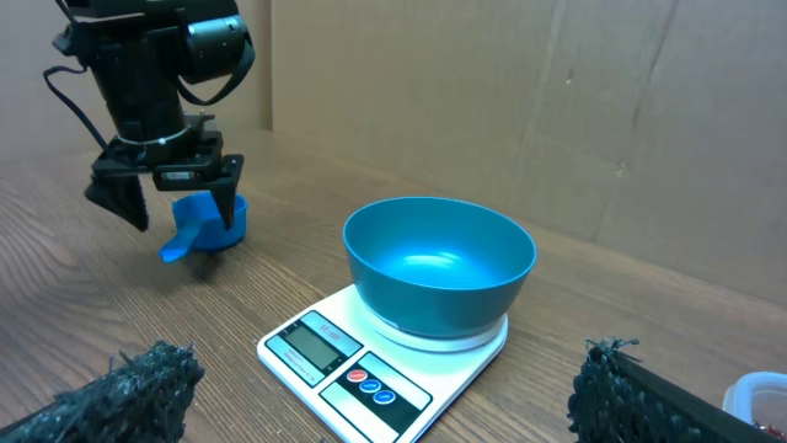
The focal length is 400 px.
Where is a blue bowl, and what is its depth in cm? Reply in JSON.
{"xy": [440, 254], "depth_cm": 42.5}
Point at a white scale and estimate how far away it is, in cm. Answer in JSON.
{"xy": [378, 379], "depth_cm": 30.4}
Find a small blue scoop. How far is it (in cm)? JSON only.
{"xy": [203, 235], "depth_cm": 47.0}
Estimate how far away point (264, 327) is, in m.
0.374
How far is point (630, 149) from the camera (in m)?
0.539
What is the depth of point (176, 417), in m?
0.087
